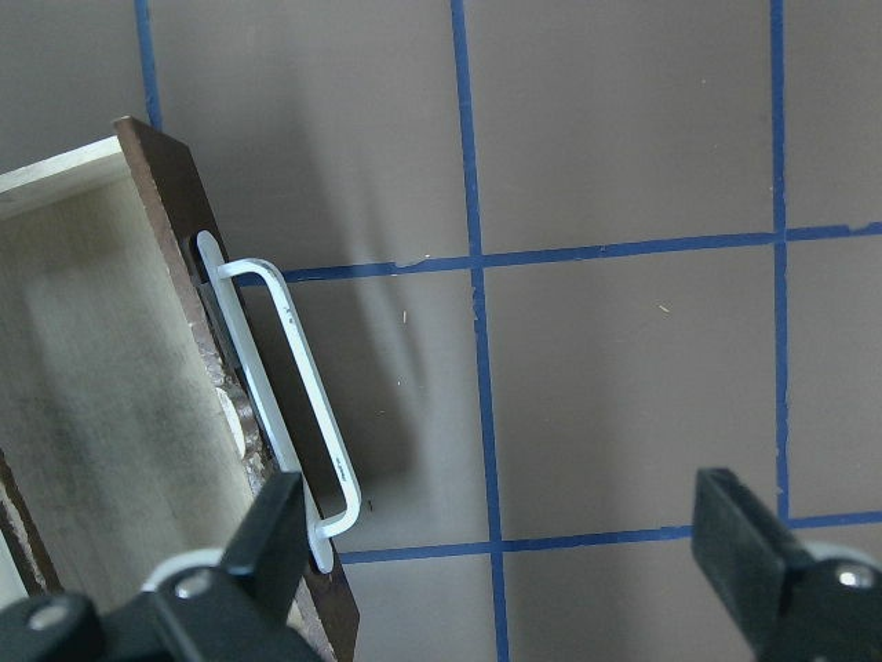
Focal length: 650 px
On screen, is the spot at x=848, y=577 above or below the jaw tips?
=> Below.
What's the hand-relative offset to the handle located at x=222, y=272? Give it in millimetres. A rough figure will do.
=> Left 139mm, up 29mm and forward 194mm.
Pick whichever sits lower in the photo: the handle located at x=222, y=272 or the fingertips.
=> The fingertips.
